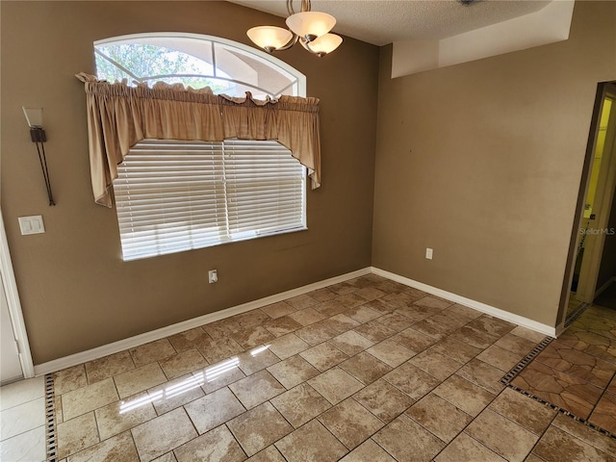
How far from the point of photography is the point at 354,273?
4.40m

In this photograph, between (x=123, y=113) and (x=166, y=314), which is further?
(x=166, y=314)

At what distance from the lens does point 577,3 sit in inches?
97.7

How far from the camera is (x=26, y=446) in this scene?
1871 millimetres

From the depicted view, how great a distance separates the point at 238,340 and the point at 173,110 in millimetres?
2011

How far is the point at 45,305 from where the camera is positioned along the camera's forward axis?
2.42 meters

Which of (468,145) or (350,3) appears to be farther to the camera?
(468,145)

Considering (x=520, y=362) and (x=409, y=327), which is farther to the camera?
(x=409, y=327)

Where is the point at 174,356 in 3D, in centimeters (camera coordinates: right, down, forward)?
(-109, 103, 268)

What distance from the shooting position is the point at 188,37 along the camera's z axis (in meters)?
2.71

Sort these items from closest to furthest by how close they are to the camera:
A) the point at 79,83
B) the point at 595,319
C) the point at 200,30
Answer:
the point at 79,83 → the point at 200,30 → the point at 595,319

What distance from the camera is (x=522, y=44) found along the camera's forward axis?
3086mm

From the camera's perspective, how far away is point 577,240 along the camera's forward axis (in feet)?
9.18

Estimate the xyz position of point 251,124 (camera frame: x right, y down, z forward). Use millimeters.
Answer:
(-525, -992, 3055)

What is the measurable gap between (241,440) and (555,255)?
2.91 metres

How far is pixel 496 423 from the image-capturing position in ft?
6.57

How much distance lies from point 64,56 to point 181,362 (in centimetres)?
236

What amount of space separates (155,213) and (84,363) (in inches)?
51.3

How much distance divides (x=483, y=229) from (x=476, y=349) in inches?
48.0

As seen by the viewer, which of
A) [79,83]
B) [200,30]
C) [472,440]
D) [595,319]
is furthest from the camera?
[595,319]

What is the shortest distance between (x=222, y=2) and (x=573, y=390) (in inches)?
158

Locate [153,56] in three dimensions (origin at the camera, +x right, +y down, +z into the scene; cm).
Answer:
(-125, -142, 266)

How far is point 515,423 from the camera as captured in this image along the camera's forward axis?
200cm
